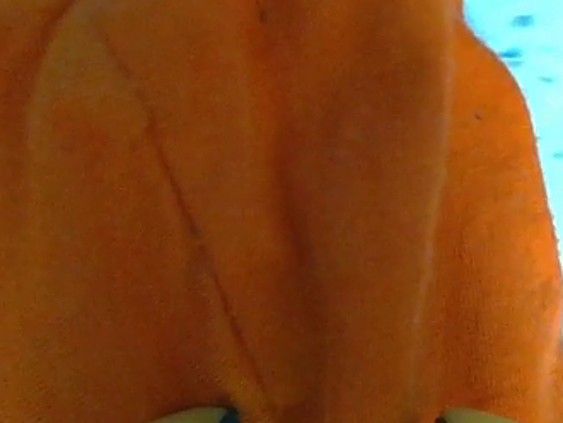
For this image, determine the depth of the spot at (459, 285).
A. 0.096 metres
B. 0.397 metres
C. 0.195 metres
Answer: A. 0.096 metres
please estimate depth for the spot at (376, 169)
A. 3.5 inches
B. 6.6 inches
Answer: A. 3.5 inches
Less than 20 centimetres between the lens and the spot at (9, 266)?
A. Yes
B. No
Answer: A. Yes
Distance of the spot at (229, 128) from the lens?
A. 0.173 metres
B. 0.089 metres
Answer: B. 0.089 metres
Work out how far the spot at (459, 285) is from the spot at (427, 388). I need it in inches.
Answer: 0.6 inches
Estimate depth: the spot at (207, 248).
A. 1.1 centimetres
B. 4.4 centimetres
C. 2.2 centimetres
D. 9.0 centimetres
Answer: D. 9.0 centimetres
